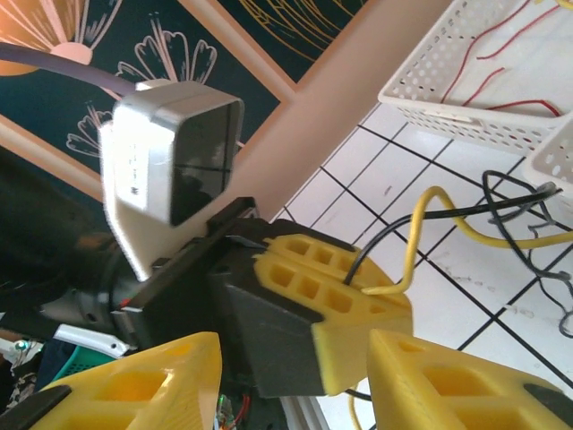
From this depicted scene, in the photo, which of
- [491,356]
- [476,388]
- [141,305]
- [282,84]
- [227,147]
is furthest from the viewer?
[282,84]

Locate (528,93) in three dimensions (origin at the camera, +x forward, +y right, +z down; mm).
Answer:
(407, 282, -146)

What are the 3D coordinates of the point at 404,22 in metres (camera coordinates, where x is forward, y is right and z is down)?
(0.658, 0.222, -0.368)

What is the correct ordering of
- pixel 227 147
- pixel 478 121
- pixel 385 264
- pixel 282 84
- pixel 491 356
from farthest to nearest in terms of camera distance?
pixel 282 84, pixel 385 264, pixel 478 121, pixel 491 356, pixel 227 147

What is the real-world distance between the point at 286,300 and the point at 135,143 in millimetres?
71

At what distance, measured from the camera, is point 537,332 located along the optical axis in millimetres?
284

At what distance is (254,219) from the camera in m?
0.168

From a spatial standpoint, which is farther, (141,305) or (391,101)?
(391,101)

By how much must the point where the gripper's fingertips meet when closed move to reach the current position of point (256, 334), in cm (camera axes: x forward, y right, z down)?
(3.8, -1.3, 0.9)

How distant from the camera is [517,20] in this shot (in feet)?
1.588

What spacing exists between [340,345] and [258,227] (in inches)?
2.47

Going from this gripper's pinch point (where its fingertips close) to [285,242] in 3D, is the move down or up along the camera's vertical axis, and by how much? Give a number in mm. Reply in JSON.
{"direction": "up", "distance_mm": 24}

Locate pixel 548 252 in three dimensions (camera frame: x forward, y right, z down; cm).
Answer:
(30.9, 23.1, 2.9)

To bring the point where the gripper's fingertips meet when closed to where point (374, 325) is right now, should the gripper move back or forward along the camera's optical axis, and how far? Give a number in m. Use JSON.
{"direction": "forward", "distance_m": 0.030}

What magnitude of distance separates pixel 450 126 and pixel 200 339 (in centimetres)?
42.5

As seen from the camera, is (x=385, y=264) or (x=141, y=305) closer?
(x=141, y=305)

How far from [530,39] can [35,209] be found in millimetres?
563

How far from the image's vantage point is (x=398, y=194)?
18.70 inches

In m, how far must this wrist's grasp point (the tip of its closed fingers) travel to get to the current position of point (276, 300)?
0.032

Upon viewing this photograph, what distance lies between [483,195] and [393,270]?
0.422ft

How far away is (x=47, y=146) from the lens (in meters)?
0.568

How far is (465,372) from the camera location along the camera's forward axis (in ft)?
0.229

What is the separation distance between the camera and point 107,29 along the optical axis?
20.70 inches

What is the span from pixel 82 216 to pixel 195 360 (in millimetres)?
141

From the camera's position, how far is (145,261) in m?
0.141

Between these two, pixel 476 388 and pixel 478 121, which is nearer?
pixel 476 388

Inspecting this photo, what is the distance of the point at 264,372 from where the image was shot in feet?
0.454
